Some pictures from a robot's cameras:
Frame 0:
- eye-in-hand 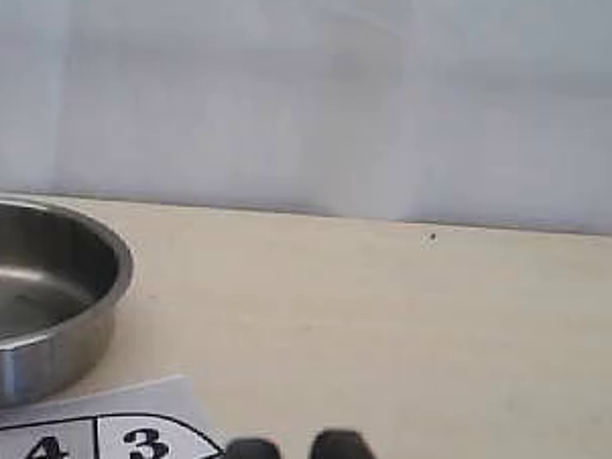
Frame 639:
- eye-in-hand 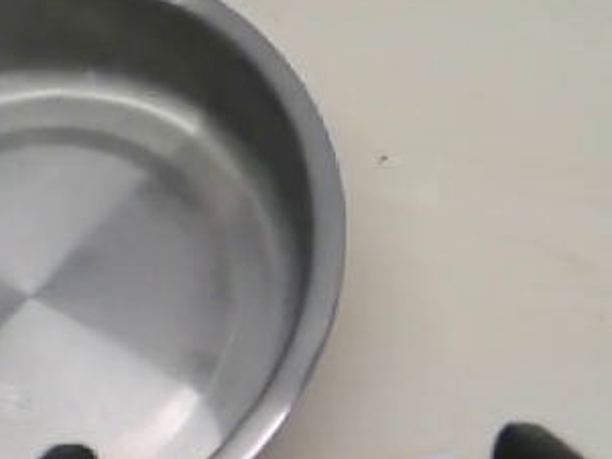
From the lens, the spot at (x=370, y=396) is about 27 centimetres away.
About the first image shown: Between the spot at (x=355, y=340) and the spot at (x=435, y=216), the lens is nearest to the spot at (x=355, y=340).
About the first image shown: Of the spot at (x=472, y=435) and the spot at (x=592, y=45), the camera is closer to the spot at (x=472, y=435).
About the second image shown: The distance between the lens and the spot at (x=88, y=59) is 31 centimetres.
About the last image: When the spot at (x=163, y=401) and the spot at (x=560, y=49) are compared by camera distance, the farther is the spot at (x=560, y=49).
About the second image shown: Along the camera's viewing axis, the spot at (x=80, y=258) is 29 centimetres out.
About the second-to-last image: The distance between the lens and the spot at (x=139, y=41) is 68 centimetres.
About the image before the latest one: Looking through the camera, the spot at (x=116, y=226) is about 68 centimetres away.
